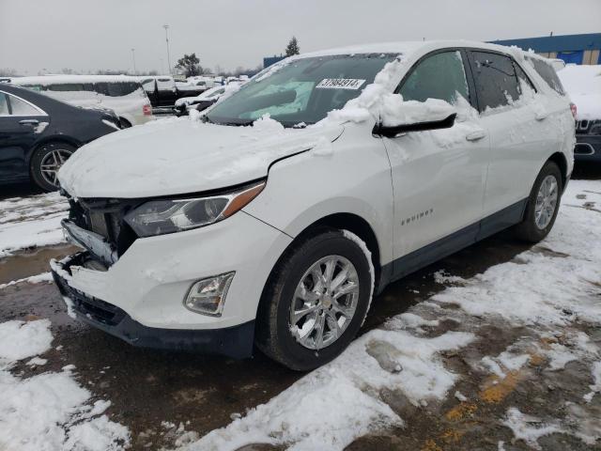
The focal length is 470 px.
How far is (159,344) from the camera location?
2.06 meters

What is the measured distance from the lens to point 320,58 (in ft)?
11.2

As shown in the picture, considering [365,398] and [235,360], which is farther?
[235,360]

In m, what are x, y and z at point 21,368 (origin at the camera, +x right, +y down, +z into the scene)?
(-1.51, 0.78, 2.52)

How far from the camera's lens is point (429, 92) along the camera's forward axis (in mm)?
2994

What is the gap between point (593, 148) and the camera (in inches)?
256

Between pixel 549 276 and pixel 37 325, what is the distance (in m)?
3.62

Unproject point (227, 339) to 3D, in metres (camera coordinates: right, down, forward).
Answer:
(-0.32, 0.50, 2.06)

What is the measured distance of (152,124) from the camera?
10.5 ft

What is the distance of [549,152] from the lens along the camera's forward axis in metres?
3.93

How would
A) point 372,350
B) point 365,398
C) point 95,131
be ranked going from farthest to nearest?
point 95,131, point 372,350, point 365,398

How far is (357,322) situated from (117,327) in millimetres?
1237

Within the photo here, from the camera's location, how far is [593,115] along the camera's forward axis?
21.4ft

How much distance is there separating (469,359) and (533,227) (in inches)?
80.9

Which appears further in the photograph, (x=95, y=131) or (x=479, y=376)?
(x=95, y=131)

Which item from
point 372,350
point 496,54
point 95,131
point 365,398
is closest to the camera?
point 365,398

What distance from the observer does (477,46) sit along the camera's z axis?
11.5 ft

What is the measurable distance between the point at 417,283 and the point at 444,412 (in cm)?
144

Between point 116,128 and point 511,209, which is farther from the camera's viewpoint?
point 116,128

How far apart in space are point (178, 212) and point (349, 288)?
3.28ft

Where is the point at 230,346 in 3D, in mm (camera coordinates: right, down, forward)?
(-313, 540, 2082)

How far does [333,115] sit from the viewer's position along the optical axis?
8.55ft

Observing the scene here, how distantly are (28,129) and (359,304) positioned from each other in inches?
223
